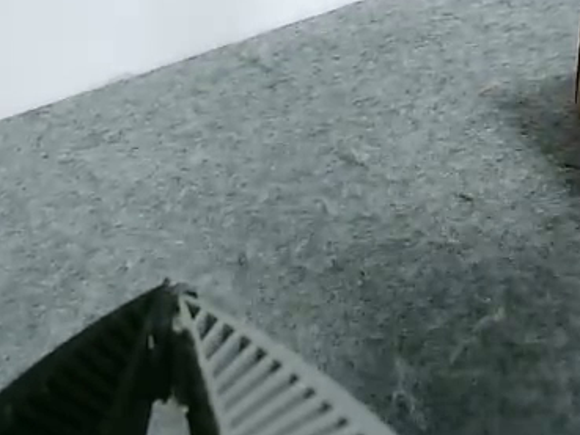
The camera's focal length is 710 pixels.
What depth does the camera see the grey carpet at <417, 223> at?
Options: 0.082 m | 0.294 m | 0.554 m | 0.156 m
0.294 m
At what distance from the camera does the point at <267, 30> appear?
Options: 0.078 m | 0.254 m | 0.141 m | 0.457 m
0.457 m
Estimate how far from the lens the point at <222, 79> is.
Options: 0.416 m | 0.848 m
0.416 m
